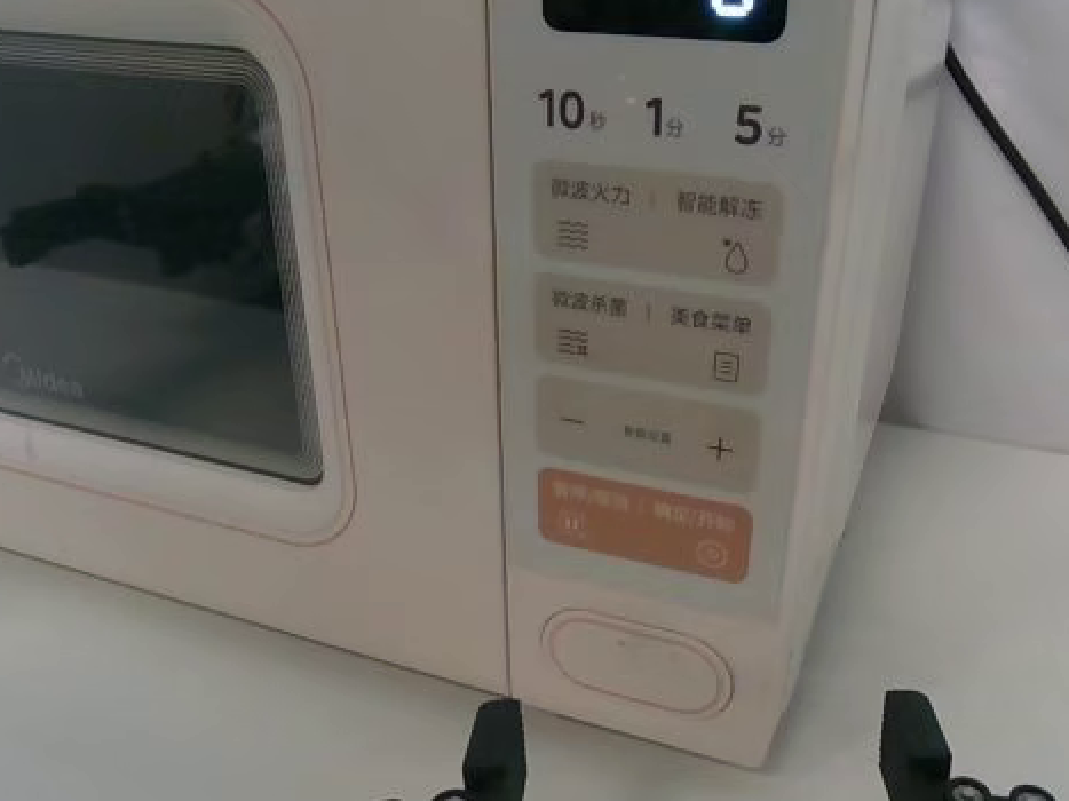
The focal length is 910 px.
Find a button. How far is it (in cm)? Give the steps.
Location: (639, 662)
Edge pixels: (540, 635), (732, 690)
Size in pixels = sqrt((732 - 540)^2 + (690 - 635)^2) = 200 px
Real size: about 5.8 cm
Distance from the camera = focal length * real size / size in pixels = 910 * 5.8 / 200 = 26.4 cm
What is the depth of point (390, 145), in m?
0.218
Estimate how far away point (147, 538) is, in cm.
31.2
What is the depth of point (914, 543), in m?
0.406
